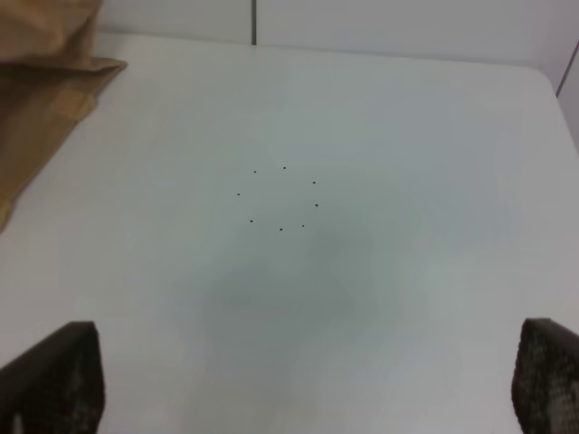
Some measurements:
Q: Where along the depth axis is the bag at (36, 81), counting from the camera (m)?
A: 0.627 m
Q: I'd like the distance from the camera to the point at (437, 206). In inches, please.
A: 20.8 in
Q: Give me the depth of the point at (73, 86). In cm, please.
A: 62.5 cm
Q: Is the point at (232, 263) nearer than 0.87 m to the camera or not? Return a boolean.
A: true
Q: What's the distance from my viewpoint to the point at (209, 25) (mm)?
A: 707 mm
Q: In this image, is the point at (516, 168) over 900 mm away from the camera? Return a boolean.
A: false
